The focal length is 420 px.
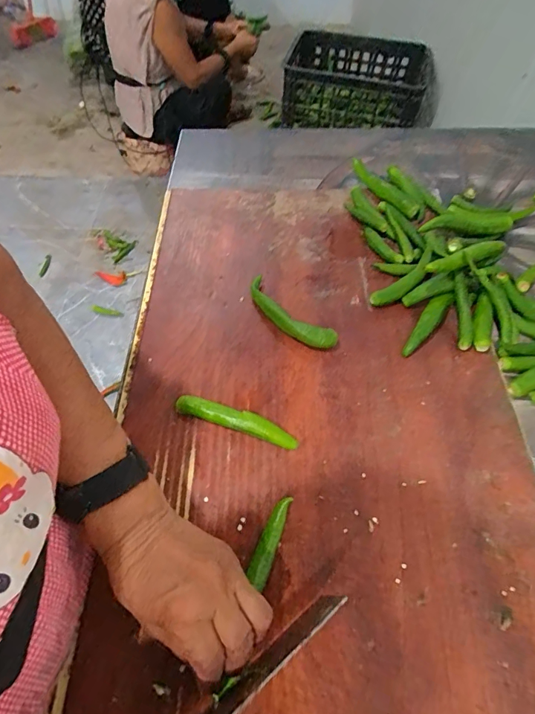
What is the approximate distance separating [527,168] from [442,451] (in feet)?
1.948

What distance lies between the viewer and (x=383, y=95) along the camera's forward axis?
124.5cm

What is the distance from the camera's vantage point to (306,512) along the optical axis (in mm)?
372

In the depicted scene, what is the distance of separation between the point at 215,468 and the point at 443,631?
0.226m

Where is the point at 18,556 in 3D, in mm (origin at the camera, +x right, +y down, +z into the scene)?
(-119, 95, 199)

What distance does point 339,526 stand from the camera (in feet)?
1.198

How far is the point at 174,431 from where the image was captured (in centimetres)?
41.1

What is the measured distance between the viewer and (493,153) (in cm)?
70.4

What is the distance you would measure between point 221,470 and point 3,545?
21.5 cm

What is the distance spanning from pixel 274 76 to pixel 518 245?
2040mm

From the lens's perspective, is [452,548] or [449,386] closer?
[452,548]

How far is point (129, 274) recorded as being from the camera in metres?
1.511

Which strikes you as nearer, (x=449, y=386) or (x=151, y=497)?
(x=151, y=497)

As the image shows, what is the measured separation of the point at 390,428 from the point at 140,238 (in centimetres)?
146.3

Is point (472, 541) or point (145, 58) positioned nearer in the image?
point (472, 541)

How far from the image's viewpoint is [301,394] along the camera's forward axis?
1.450 feet

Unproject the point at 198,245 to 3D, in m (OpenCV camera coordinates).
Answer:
(-0.093, -0.150, 0.559)

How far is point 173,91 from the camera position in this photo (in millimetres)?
1401

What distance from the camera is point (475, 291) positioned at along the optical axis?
1.647 feet

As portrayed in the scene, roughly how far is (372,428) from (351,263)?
0.230 m

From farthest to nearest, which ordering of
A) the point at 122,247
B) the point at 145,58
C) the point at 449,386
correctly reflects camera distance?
the point at 122,247, the point at 145,58, the point at 449,386

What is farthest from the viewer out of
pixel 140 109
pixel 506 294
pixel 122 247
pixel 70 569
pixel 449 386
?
pixel 122 247

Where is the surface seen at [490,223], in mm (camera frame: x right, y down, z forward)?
(320, -191, 596)
